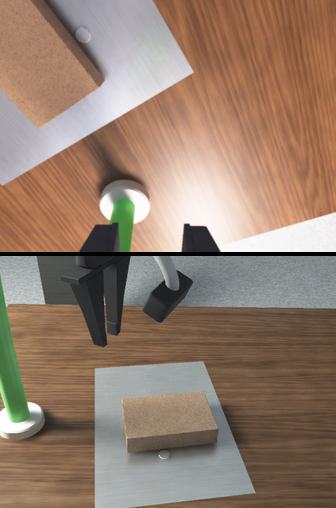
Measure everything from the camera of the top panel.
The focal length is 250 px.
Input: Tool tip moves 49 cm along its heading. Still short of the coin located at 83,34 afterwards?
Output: no
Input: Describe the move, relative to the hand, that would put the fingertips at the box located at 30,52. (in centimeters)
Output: left 16, up 2, forward 26
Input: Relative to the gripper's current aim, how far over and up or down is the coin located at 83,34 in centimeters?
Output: left 10, up 4
